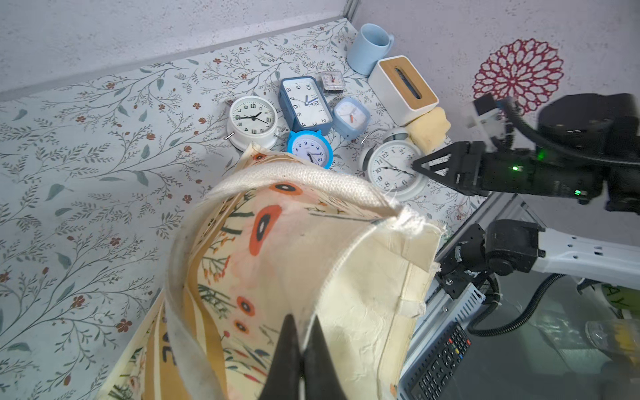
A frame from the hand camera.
Q1. how about the point at (x=152, y=164), is it farther than 20 centimeters from the camera
A. No
B. Yes
A1. B

Q2. how about the point at (x=513, y=172), is it farther than 20 centimeters from the camera
A. Yes
B. No
A2. A

Q3. how about the remote at (x=440, y=360), is it farther than 20 centimeters from the camera
A. Yes
B. No
A3. A

Q4. how about the point at (x=103, y=291), is it farther than 50 centimeters from the camera
A. No
B. Yes
A4. A

Q5. how about the point at (x=554, y=34), is it farther than 80 centimeters from the camera
A. Yes
B. No
A5. B

Q6. how about the point at (x=107, y=63), is it farther than 100 centimeters from the camera
A. No
B. Yes
A6. A

